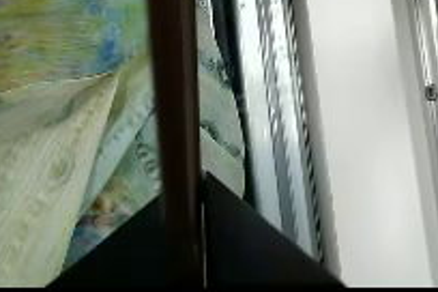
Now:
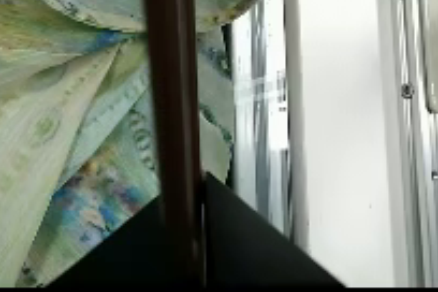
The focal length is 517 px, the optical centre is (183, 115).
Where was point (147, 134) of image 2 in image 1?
[159, 164]
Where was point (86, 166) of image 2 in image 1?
[99, 202]
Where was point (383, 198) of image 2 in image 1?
[413, 204]
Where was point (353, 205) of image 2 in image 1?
[382, 213]
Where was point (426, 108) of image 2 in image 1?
out of view
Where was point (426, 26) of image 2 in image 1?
out of view
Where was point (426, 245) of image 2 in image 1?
out of view
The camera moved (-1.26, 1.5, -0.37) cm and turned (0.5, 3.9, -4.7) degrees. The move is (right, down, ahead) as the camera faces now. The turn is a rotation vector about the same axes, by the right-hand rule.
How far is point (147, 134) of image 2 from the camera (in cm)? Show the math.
Same point in image 1: (159, 164)
Lens distortion: small
With the camera's turn undone = (159, 164) rotated by (-0.5, -3.9, 4.7) degrees = (119, 165)
Parallax in y = 165 − 134 = 31 px
Pixels from centre = 165 − 115 = 50 px
Depth = (focal length × move down − pixels from centre × move ahead) ÷ parallax = (517 × 1.5 − 50 × (-0.37)) ÷ 31 = (775.5 − (-18.5)) ÷ 31 = 794 ÷ 31 = 25.6 cm
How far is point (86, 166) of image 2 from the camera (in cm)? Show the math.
Same point in image 1: (99, 202)
Lens distortion: small
With the camera's turn undone = (99, 202) rotated by (-0.5, -3.9, 4.7) degrees = (55, 199)
Parallax in y = 199 − 166 = 33 px
Pixels from centre = 199 − 115 = 84 px
Depth = (focal length × move down − pixels from centre × move ahead) ÷ parallax = (517 × 1.5 − 84 × (-0.37)) ÷ 33 = (775.5 − (-31.08)) ÷ 33 = 806.58 ÷ 33 = 24.4 cm
